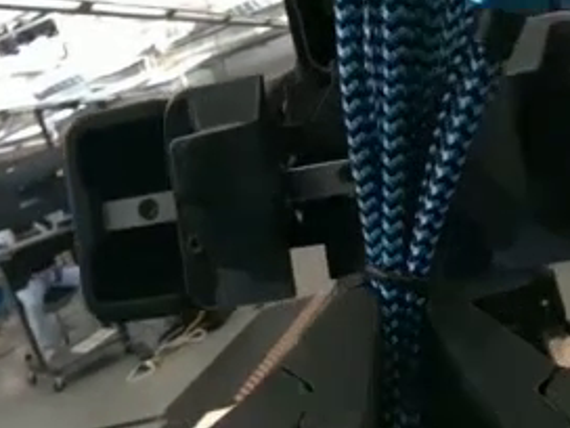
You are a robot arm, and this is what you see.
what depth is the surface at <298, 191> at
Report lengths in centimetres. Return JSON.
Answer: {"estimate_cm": 16.3}
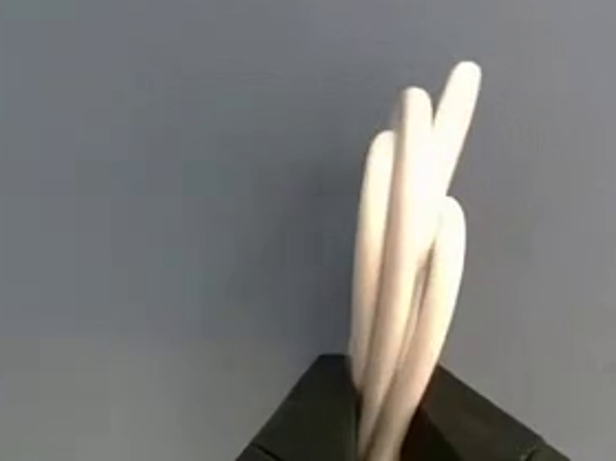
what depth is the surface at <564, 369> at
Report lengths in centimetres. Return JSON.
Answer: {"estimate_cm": 15.8}
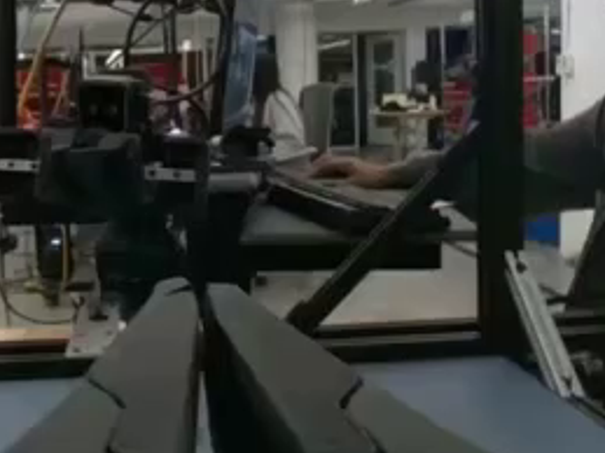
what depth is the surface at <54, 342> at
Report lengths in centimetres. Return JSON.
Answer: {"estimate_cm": 75.7}
